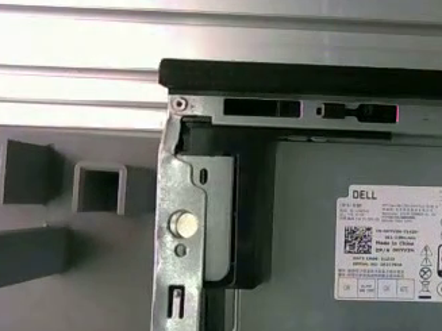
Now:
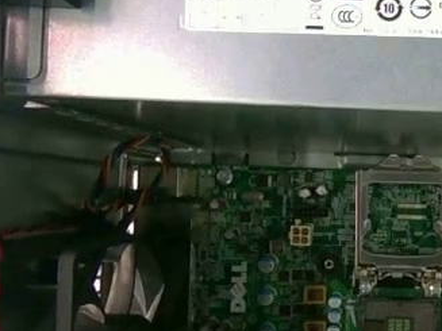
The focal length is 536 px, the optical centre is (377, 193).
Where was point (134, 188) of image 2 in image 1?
hidden
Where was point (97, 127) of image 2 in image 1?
hidden
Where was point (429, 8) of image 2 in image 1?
out of view
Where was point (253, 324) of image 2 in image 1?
out of view
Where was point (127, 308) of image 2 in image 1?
out of view
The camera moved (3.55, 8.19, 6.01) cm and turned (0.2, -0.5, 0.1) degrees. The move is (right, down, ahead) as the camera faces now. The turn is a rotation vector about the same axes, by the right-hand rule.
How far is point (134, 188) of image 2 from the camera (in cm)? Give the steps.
Match in image 1: hidden, so can't triangulate
Estimated depth ~ 24.6 cm
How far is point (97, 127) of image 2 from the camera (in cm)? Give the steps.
Match in image 1: hidden, so can't triangulate
Estimated depth ~ 18.5 cm
